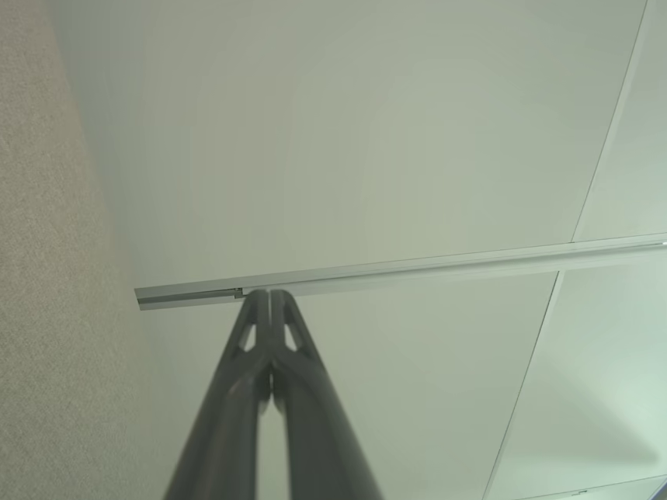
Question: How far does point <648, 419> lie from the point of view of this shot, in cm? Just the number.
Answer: 146.4

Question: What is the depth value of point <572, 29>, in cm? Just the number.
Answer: 76.8

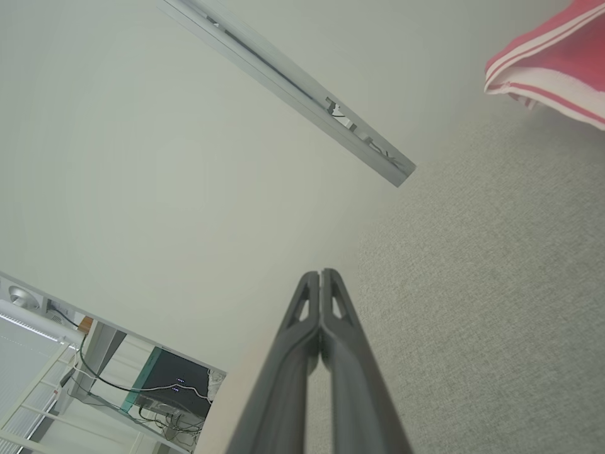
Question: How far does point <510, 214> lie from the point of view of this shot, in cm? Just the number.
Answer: 23.2

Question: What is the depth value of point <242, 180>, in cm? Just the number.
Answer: 81.8

